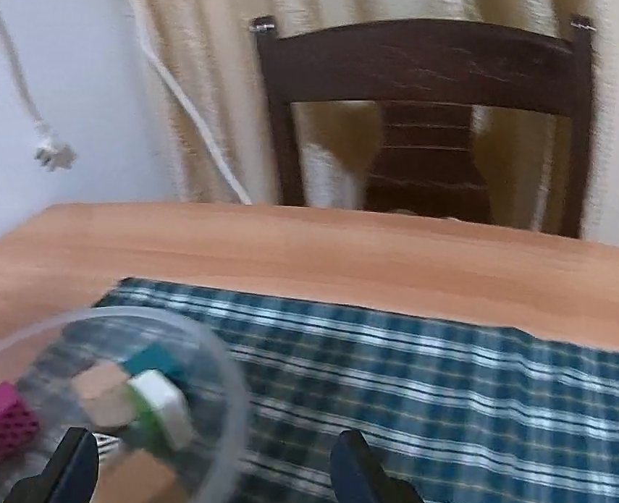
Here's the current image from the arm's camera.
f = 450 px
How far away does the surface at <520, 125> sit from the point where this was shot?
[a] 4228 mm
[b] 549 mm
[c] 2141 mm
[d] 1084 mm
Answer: b
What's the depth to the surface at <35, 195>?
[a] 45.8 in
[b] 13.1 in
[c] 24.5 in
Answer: c
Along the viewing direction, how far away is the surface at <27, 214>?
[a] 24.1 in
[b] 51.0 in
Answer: a
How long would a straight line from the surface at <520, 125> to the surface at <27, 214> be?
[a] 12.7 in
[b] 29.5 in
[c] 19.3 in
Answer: b
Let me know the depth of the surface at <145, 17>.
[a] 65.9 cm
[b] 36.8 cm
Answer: a
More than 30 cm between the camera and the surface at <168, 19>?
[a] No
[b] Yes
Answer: b
